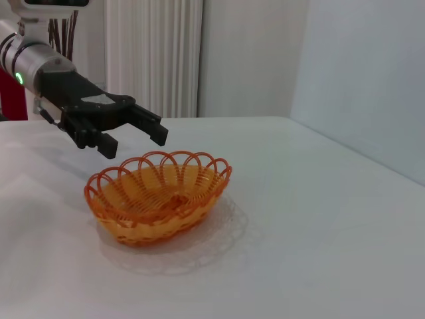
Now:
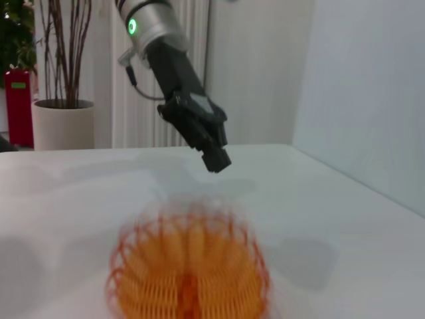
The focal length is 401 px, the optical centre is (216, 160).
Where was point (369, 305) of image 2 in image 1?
[368, 262]
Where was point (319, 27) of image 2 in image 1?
out of view
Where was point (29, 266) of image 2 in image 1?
[36, 226]
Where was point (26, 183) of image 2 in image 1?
[28, 150]
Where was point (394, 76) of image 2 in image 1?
[395, 45]
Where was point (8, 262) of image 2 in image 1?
[16, 223]
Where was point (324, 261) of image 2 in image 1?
[323, 223]
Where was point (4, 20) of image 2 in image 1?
out of view
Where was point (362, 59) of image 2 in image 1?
[362, 28]
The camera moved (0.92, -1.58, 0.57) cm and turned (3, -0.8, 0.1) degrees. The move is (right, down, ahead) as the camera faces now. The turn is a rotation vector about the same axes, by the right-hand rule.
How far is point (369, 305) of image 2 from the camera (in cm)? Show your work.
In image 1: (368, 262)
Lens distortion: small
Corrected for the turn = (368, 262) rotated by (-3, 0.8, -0.1) degrees = (377, 285)
Shift in y = 285 - 305 = -20 px
Pixels from centre = 285 - 160 = 125 px
Depth = (focal length * move down - pixels from centre * move ahead) / shift = (401 * (-1.58) - 125 * 0.57) / (-20) = (-633.58 - 71.25) / (-20) = -704.83 / (-20) = 35.2 cm
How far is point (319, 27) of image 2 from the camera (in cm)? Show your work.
In image 1: out of view, so can't triangulate
Estimated depth ~ 78.2 cm
